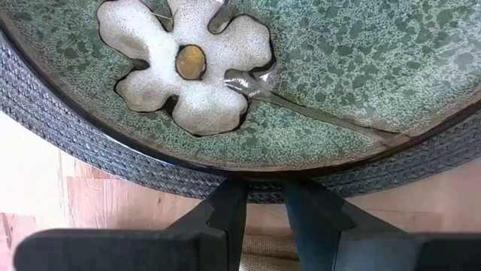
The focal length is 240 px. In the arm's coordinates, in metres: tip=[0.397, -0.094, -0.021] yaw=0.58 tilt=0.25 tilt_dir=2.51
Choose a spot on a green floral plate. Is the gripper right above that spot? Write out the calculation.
Green floral plate: pixel (378, 57)
Where the gripper would land: (264, 180)
Error right in the image ≈ 0.042 m
Error up in the image ≈ 0.050 m
Image right, in the arm's axes = (cos(yaw), sin(yaw)) = (cos(0.58), sin(0.58)) = (0.836, 0.548)
Image up, in the arm's axes = (-sin(yaw), cos(yaw)) = (-0.548, 0.836)
Move = error right · image right + error up · image up = 0.042 · (0.836, 0.548) + 0.050 · (-0.548, 0.836) = (0.008, 0.065) m
New position = tip + move = (0.397, -0.094) + (0.008, 0.065) = (0.405, -0.029) m
Distance to move = √(0.008² + 0.065²) = 0.065 m
Lined up (within 0.02 m)? 0.065 ≥ 0.02, so no
